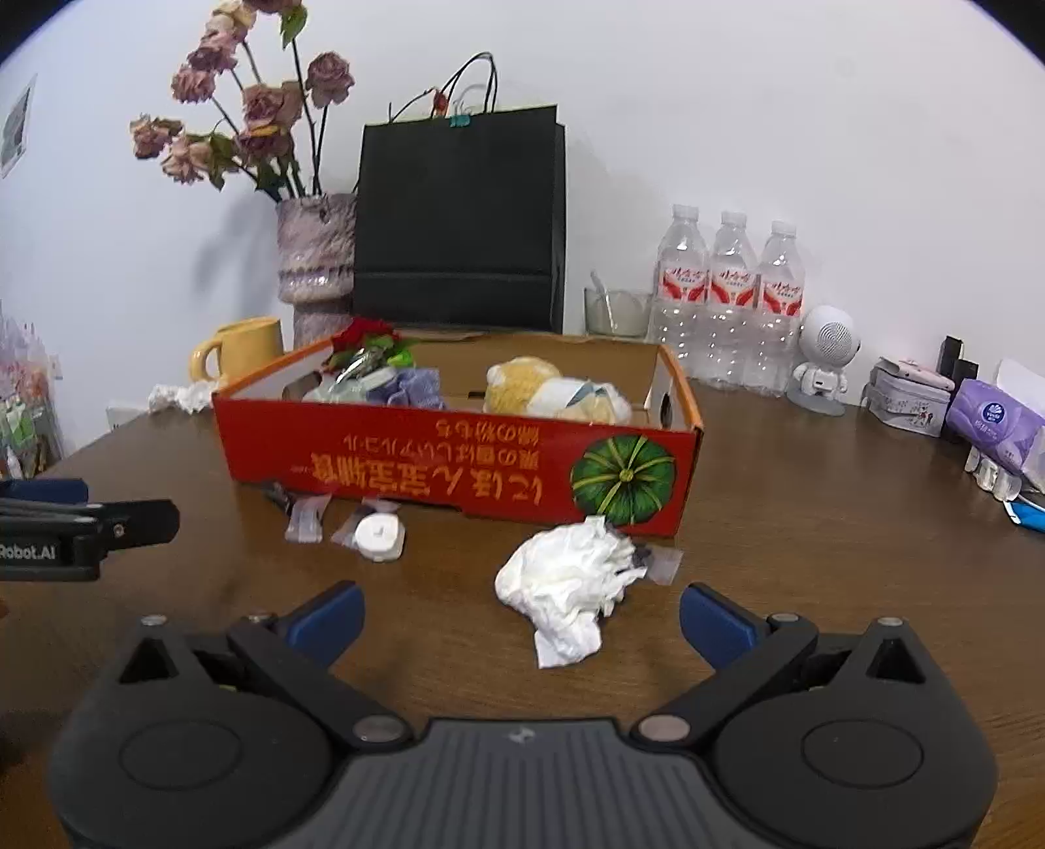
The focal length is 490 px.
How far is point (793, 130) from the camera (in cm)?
44.5
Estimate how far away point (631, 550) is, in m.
0.230
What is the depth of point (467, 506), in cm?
30.1
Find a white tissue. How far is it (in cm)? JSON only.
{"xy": [567, 576], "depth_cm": 21.2}
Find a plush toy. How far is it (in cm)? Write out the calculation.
Position in the image: (524, 384)
Edge pixels: (488, 383), (620, 395)
Size in the image = √((620 − 488)² + (395 − 383)²) = 133 px
True size ≈ 10.7 cm
Depth = focal length × true size / size in the image = 490 × 10.7 / 133 = 39.4 cm
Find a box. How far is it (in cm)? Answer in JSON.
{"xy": [502, 467], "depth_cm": 28.2}
